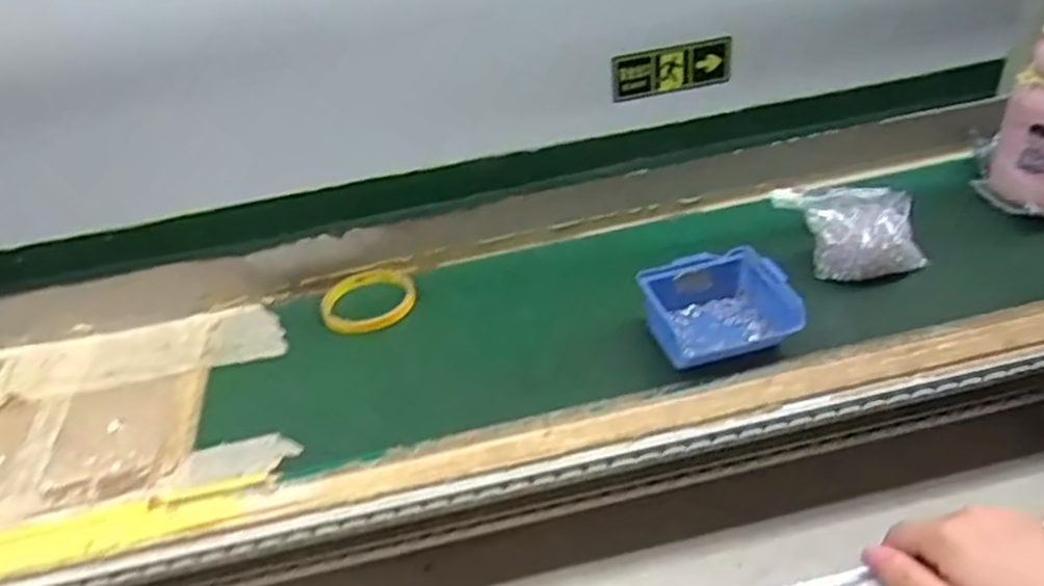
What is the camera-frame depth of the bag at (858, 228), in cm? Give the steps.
Edge pixels: (770, 203), (912, 200)
Physical span across the view ≈ 12.2 cm
Span in the image = sqrt((912 - 770)^2 + (203 - 200)^2) = 142 px
Focal length ≈ 780 px
Depth = focal length * physical span / span in the image = 780 * 12.2 / 142 = 67.0 cm
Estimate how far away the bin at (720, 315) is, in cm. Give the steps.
Edge pixels: (649, 331), (797, 292)
Physical span across the view ≈ 12.0 cm
Span in the image = sqrt((797 - 649)^2 + (331 - 292)^2) = 153 px
Depth = focal length * physical span / span in the image = 780 * 12.0 / 153 = 61.2 cm
